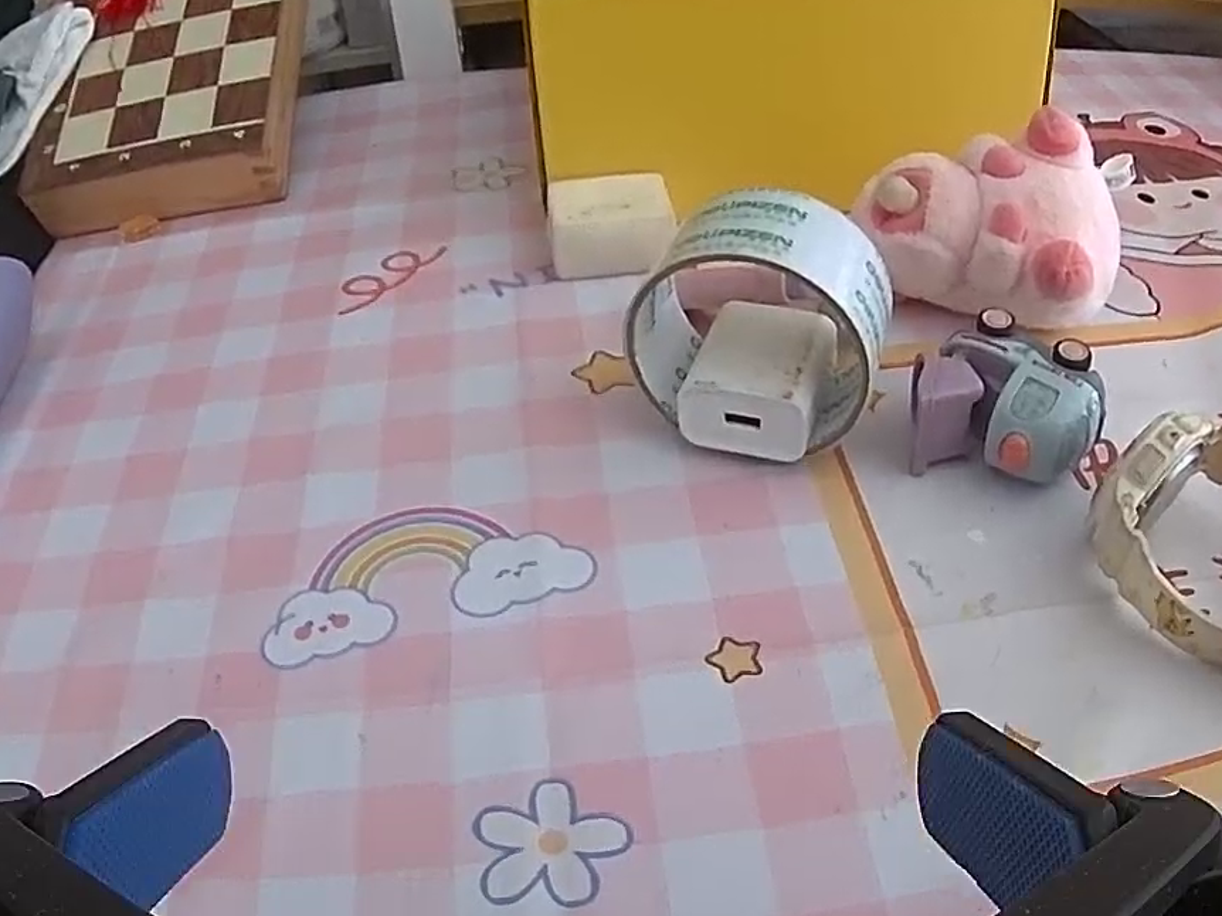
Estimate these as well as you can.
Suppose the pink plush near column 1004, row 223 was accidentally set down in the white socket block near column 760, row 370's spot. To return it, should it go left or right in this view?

right

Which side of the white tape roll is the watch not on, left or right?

left

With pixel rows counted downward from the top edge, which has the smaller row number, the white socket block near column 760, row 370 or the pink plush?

the pink plush

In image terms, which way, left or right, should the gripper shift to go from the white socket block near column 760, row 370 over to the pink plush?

right

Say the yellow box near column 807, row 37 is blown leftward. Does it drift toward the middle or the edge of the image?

the middle

